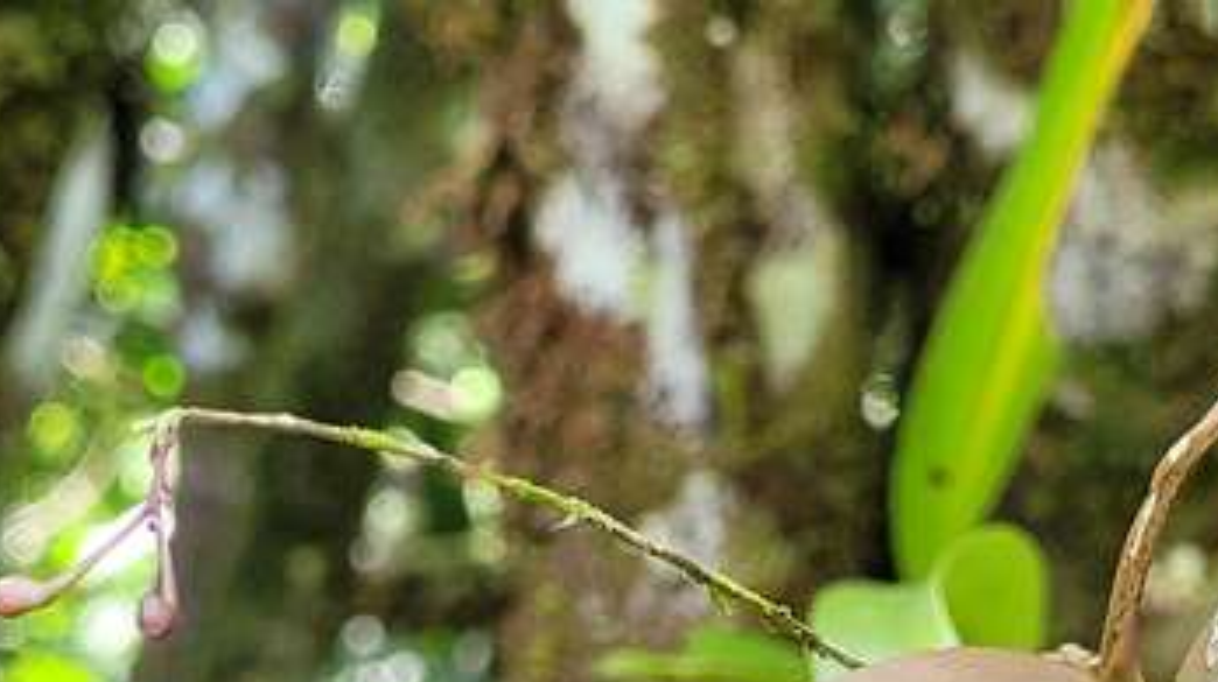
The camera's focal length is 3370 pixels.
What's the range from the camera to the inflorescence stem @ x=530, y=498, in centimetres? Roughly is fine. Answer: 29 cm
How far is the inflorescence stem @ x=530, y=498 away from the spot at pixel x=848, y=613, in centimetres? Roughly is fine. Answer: 14 cm
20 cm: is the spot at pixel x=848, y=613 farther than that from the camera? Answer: yep
